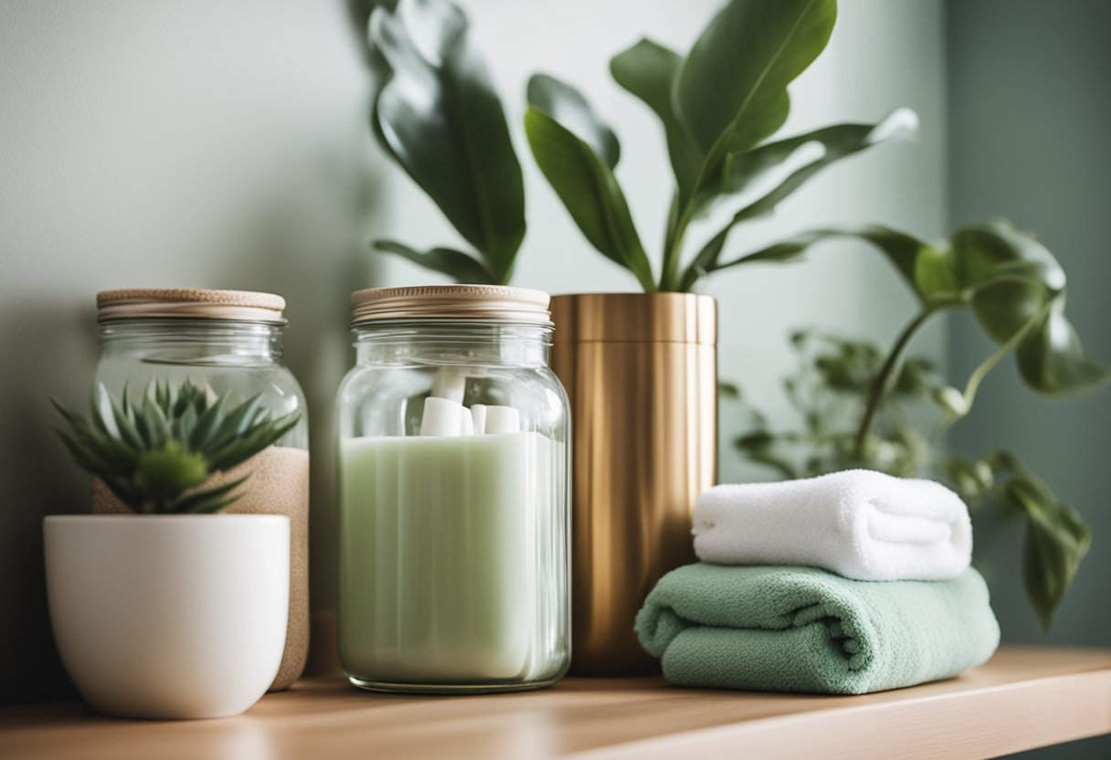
Q: Grasp planning: width of the gold metal canister at pixel (631,453) in inches? Reply in plain English.
A: Something like 2.5 inches.
Q: Grasp planning: width of the white ceramic planter at pixel (170,610) in inches? Reply in plain English.
A: Something like 3.4 inches.
Q: Grasp planning: width of the glass jar filled with green liquid at pixel (454,492) in inches? Reply in plain English.
A: Something like 3.7 inches.
Q: How long is the gold metal canister at pixel (631,453) from one end to the other in inches? Reply in plain English.
A: Looks like 6.9 inches.
Q: how long the glass jar filled with green liquid at pixel (454,492) in real life
(in inches) Reply in plain English.
A: About 6.6 inches.
Q: How big is the folded green towel at pixel (813,630) along its longest side in inches? Reply in plain English.
A: I'd guess 5.9 inches.
